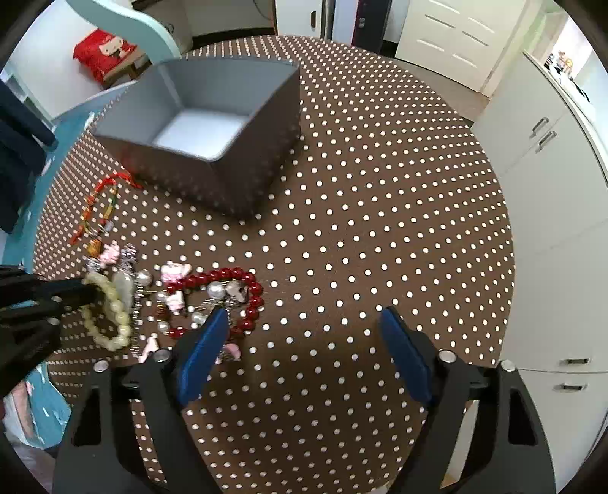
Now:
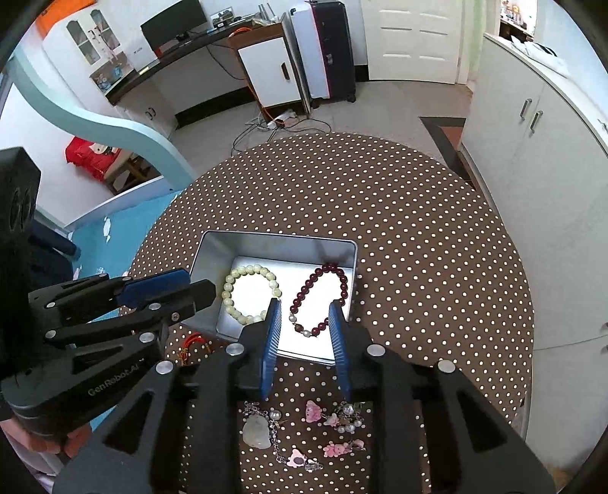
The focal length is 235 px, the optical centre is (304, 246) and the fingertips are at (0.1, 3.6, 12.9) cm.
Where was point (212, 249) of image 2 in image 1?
[160, 88]
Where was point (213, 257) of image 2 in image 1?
[159, 101]
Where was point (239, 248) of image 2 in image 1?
[191, 98]
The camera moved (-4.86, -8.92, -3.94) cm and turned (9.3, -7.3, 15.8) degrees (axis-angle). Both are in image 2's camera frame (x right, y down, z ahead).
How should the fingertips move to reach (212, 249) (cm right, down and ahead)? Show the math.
In image 1: (160, 88)
Lens distortion: too large to triangulate
Depth ~ 22.1 cm
Right of the camera ~ -9.2 cm
Down from the camera ~ 0.3 cm
Offset = (right, down, depth) - fingertips = (-9.2, 0.3, 22.1) - (0.1, 3.6, 12.9) = (-9.3, -3.3, 9.2) cm
Between the fingers? no
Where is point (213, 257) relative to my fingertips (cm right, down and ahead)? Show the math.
In image 1: (159, 101)
Lens distortion: too large to triangulate
Depth ~ 22.5 cm
Right of the camera ~ -9.2 cm
Down from the camera ~ 1.1 cm
Offset = (right, down, depth) - fingertips = (-9.2, 1.1, 22.5) - (0.1, 3.6, 12.9) = (-9.3, -2.5, 9.6) cm
Between the fingers? no
